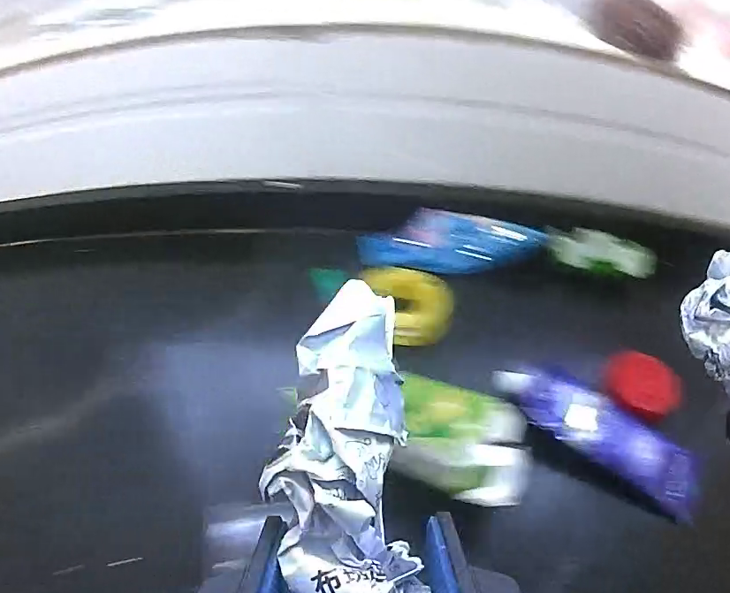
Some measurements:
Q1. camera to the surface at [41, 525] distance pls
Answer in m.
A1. The surface at [41, 525] has a depth from the camera of 0.250 meters.

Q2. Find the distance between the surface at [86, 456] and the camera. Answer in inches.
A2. The distance between the lens and the surface at [86, 456] is 11.2 inches.

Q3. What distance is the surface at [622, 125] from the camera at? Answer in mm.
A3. From the viewpoint of this photo, the surface at [622, 125] is 363 millimeters away.

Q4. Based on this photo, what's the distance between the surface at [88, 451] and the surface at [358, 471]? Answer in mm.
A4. The real-world distance between the surface at [88, 451] and the surface at [358, 471] is approximately 261 millimeters.

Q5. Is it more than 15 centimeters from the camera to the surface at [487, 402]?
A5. Yes

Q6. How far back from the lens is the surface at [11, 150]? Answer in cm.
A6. The surface at [11, 150] lies at roughly 37.8 centimeters from the camera.

